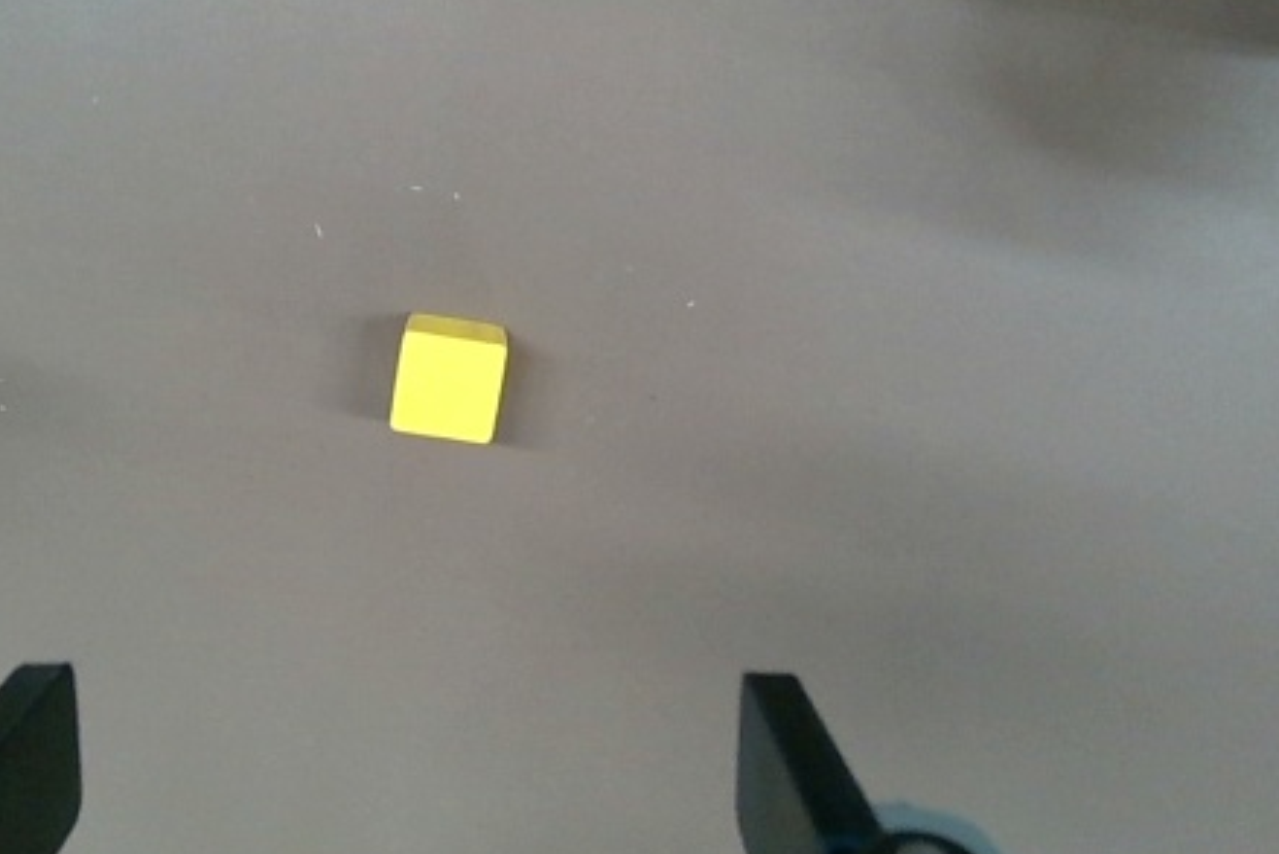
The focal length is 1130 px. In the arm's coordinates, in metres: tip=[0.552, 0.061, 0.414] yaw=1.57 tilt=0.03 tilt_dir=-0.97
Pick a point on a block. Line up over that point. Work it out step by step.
Block: pixel (450, 383)
Going straight down, the gripper lands at: (483, 300)
Offset right in the picture ≈ -0.015 m
Offset up in the picture ≈ -0.032 m
Picture right, in the arm's axes = (cos(yaw), sin(yaw)) = (cos(1.57), sin(1.57)) = (0.001, 1.000)
Picture up, in the arm's axes = (-sin(yaw), cos(yaw)) = (-1.000, 0.001)
Move = offset right × picture right + offset up × picture up = -0.015 × (0.001, 1.000) + (-0.032) × (-1.000, 0.001) = (0.032, -0.015) m
New position = tip + move = (0.552, 0.061) + (0.032, -0.015) = (0.584, 0.046) m
Distance to move = √(0.032² + (-0.015)²) = 0.035 m
Lined up already (within 0.02 m)? 0.035 ≥ 0.02, so no
